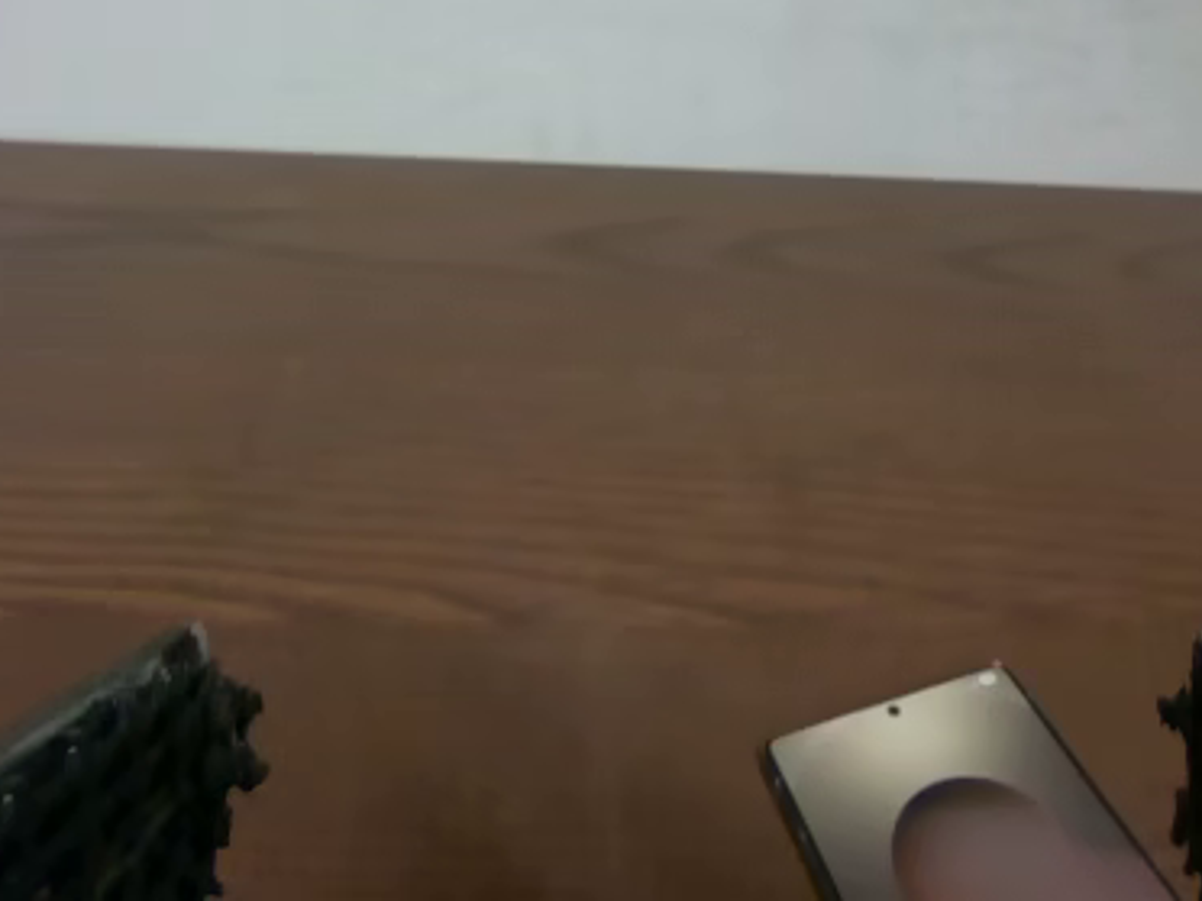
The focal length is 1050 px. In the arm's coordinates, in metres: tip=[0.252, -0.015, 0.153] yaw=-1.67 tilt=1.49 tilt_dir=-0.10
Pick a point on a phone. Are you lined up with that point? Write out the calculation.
Phone: at (938, 802)
Where the gripper would land, going straight down: below the image
Error right in the image ≈ 0.064 m
Error up in the image ≈ 0.102 m
Image right, in the arm's axes = (cos(yaw), sin(yaw)) = (cos(-1.67), sin(-1.67)) = (-0.099, -0.995)
Image up, in the arm's axes = (-sin(yaw), cos(yaw)) = (0.995, -0.099)
Move = error right × image right + error up × image up = 0.064 × (-0.099, -0.995) + 0.102 × (0.995, -0.099) = (0.095, -0.074) m
New position = tip + move = (0.252, -0.015) + (0.095, -0.074) = (0.347, -0.089) m
Length of the move = √(0.095² + (-0.074)²) = 0.120 m
Lined up (within 0.02 m)? 0.120 ≥ 0.02, so no
